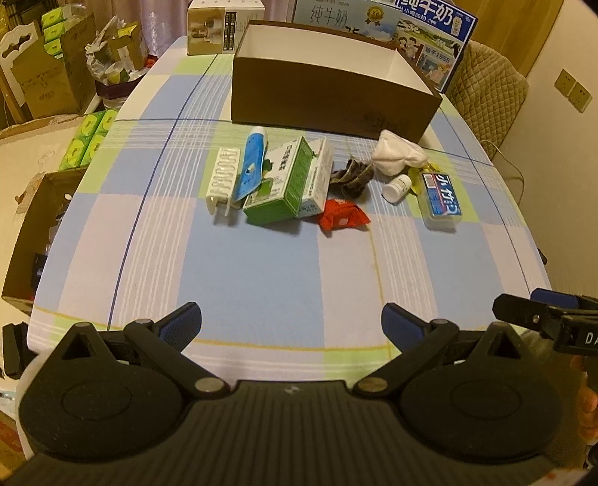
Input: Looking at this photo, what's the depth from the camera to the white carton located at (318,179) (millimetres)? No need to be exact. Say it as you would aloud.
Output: three hundred twenty-five millimetres
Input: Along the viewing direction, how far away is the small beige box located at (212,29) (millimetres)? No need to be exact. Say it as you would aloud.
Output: five hundred three millimetres
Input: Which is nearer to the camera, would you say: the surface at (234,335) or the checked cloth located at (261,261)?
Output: the surface at (234,335)
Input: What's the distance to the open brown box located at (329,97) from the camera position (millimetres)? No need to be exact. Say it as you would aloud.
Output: three hundred ninety millimetres
